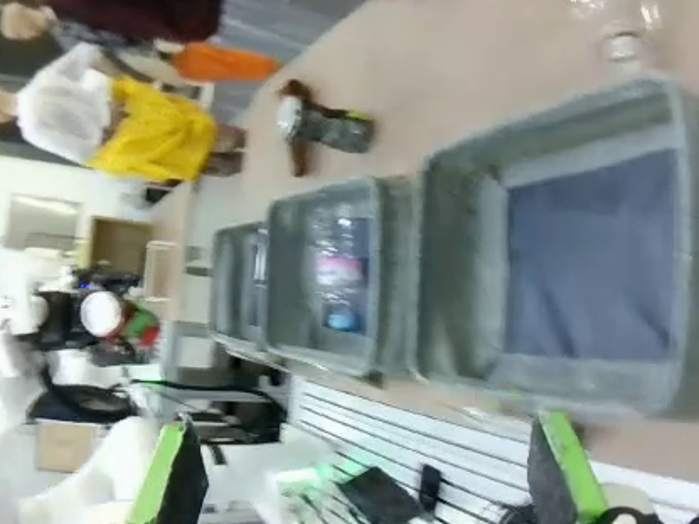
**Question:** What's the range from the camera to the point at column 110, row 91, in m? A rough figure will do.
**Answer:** Looks like 2.60 meters.

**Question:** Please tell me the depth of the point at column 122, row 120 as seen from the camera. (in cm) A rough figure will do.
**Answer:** Looks like 258 centimeters.

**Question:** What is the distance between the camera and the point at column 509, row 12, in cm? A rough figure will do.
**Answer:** About 61 centimeters from the camera.

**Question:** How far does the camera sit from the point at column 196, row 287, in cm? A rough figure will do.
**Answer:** I'd say 351 centimeters.

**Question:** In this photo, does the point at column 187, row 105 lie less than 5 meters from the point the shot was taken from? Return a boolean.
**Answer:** True

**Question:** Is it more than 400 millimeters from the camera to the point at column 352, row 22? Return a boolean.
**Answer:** True

